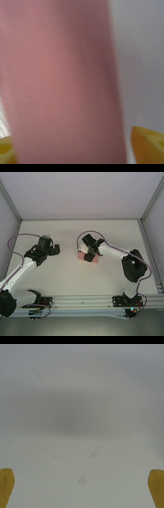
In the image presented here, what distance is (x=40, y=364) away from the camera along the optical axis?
320 millimetres

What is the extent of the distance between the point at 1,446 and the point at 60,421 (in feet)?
0.41

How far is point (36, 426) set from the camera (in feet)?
0.89

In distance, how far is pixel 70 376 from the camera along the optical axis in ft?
1.03

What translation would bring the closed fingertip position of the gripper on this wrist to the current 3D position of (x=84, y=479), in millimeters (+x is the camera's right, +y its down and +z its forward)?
(5, 64, 153)

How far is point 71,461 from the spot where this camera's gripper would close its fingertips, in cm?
16.7

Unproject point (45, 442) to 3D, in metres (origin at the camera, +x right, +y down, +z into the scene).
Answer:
(-0.072, 0.033, 0.263)

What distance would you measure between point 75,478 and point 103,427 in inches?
4.45

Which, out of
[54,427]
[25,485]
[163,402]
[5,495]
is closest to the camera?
[5,495]

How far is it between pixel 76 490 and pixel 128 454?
12.1cm

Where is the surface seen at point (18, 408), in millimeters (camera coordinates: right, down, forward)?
(-136, -38, 282)

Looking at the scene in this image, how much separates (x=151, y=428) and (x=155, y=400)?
0.07 meters

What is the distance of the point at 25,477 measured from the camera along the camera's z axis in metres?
0.24

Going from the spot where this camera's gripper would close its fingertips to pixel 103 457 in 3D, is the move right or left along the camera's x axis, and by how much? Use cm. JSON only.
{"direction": "right", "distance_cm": 4.1}

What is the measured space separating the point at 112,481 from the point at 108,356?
0.29 m

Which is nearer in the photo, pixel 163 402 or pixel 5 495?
pixel 5 495

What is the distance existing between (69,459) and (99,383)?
0.19 meters

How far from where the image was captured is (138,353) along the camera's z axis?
350 millimetres

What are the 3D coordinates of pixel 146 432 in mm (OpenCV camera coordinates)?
(134, 14, 283)

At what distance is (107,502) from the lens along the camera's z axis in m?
0.24

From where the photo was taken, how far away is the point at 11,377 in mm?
305

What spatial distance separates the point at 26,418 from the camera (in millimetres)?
276

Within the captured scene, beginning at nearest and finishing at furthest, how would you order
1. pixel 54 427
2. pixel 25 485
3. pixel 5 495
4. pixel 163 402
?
pixel 5 495 < pixel 25 485 < pixel 54 427 < pixel 163 402

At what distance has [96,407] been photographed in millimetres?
294

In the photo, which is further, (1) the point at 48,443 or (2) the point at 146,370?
(2) the point at 146,370

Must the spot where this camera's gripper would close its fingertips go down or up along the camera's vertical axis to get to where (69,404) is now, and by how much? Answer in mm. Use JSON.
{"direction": "up", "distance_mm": 81}

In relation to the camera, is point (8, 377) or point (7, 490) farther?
point (8, 377)
